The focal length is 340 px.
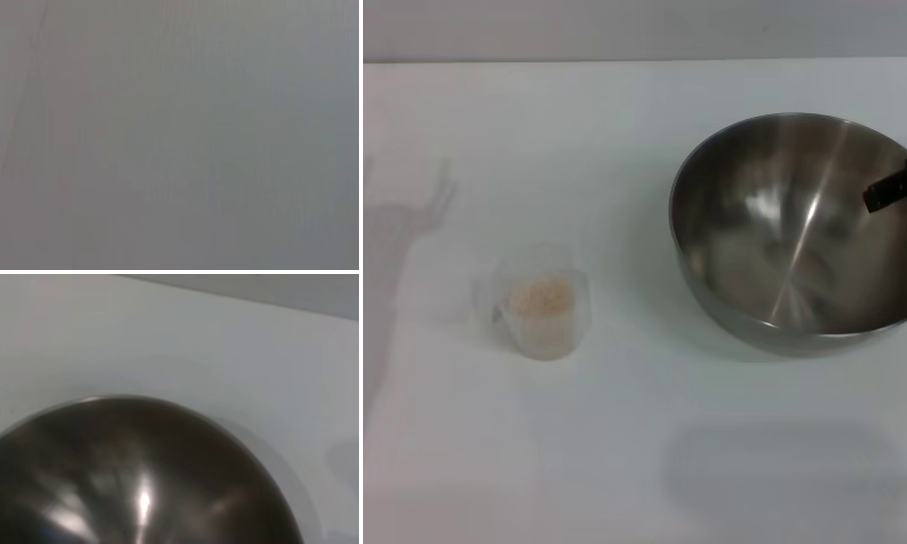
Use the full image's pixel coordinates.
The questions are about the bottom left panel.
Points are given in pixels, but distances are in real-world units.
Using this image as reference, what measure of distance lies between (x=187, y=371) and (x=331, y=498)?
0.183 m

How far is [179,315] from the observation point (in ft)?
1.296

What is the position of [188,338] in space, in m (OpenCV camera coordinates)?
(0.006, -0.080, 0.381)

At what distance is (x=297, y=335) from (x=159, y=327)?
0.155m

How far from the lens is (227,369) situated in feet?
1.188

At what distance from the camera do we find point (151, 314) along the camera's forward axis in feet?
1.295

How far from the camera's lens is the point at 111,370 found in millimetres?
356

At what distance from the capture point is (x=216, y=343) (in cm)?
37.8

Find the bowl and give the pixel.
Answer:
(140,487)

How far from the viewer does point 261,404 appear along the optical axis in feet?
1.130

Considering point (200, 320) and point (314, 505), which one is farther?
point (200, 320)

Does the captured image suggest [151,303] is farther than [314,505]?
Yes

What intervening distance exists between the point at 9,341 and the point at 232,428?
25.7 cm

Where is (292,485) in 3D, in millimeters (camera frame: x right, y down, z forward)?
(98, 69, 310)

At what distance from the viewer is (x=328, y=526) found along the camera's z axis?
0.970 ft

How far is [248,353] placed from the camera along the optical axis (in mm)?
373

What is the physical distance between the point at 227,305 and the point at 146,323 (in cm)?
9.8
